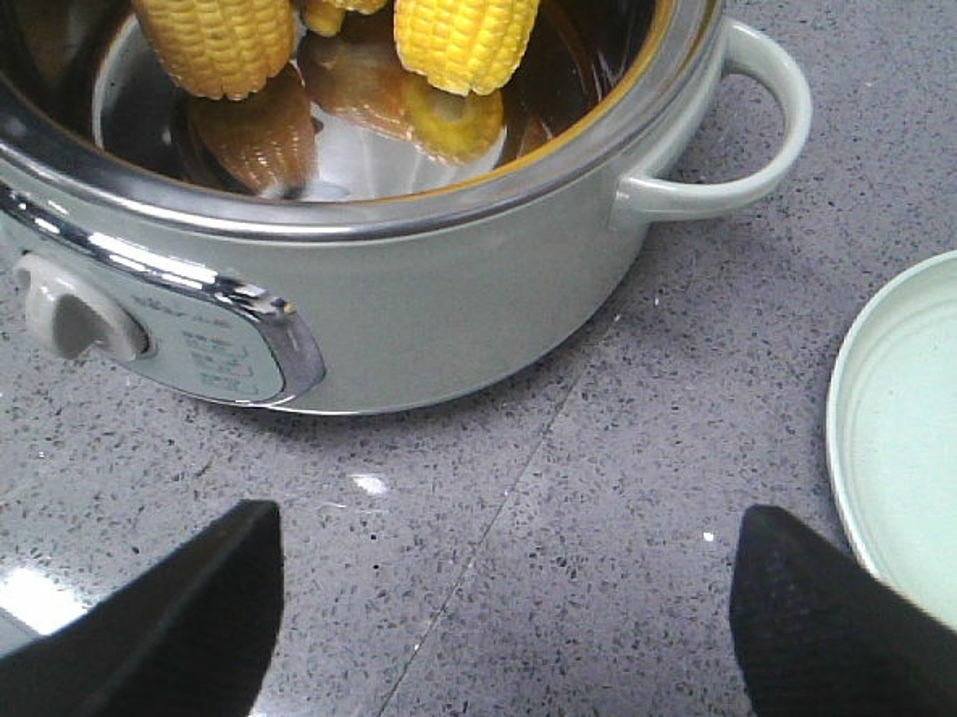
Seen from the gripper's frame, the fingertips reach the cooking pot by moving forty-seven millimetres to the left, fourteen millimetres up and ninety-nine millimetres forward.
